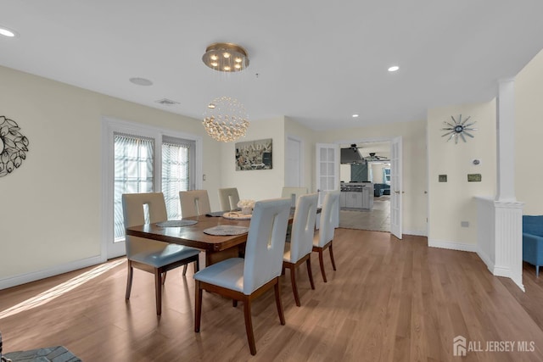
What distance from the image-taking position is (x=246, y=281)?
5.44ft

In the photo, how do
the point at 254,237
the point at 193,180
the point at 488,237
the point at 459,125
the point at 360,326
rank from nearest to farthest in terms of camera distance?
1. the point at 254,237
2. the point at 360,326
3. the point at 488,237
4. the point at 459,125
5. the point at 193,180

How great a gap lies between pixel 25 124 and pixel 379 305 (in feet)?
14.0

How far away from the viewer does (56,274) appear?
9.97 ft

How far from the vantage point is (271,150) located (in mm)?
4828

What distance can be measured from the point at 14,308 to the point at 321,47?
12.2ft

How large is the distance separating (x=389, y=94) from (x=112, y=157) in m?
4.21

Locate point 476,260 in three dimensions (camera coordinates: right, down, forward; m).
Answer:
(2.95, 1.15, 3.52)

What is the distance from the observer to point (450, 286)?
2.67 metres

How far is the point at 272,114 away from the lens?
15.2 feet

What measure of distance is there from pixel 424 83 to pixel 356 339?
3.11 meters

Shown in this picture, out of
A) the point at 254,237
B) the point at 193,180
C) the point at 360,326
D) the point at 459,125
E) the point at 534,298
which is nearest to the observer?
the point at 254,237

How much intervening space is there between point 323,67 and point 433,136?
107 inches

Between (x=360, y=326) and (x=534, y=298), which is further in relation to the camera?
(x=534, y=298)

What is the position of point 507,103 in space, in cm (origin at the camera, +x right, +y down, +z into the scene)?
(288, -94, 298)

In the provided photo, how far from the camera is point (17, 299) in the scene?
7.89ft

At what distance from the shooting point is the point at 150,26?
1.99 m

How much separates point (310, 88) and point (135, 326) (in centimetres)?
325

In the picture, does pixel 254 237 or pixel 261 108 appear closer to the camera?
pixel 254 237

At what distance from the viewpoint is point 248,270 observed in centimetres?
165

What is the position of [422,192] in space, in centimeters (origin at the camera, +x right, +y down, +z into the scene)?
(310, 24, 500)

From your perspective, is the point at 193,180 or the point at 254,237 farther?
the point at 193,180

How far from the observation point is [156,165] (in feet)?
13.9
